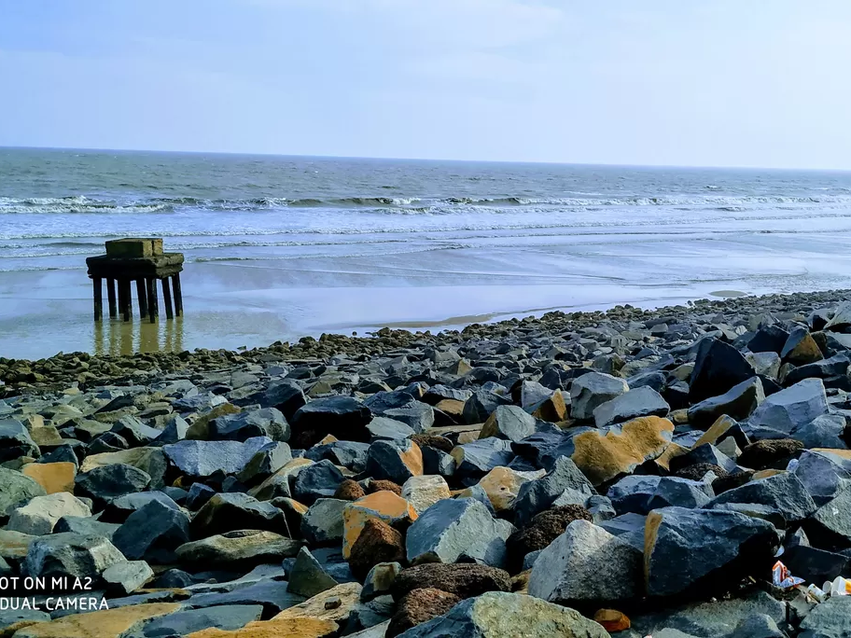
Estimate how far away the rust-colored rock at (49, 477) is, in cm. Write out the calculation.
Opposite edges: (22, 472), (76, 471)
Actual span ≈ 22.7 cm
Span in the image = √((76 - 22)² + (472 - 471)²) = 54 px
Focal length ≈ 910 px
Distance = focal length · actual span / span in the image = 910 · 22.7 / 54 = 382.5 cm
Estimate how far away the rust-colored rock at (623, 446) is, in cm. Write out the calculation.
Opposite edges: (576, 465), (673, 424)
Actual span ≈ 40.7 cm
Span in the image = √((673 - 576)² + (465 - 424)²) = 105 px
Distance = focal length · actual span / span in the image = 910 · 40.7 / 105 = 352.7 cm
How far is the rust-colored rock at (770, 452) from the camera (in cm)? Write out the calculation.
Opposite edges: (740, 454), (801, 452)
Actual span ≈ 23.0 cm
Span in the image = √((801 - 740)² + (454 - 452)²) = 61 px
Distance = focal length · actual span / span in the image = 910 · 23.0 / 61 = 343.1 cm
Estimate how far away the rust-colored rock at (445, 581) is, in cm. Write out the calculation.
Opposite edges: (393, 580), (512, 580)
Actual span ≈ 30.4 cm
Span in the image = 512 - 393 = 119 px
Distance = focal length · actual span / span in the image = 910 · 30.4 / 119 = 232.5 cm
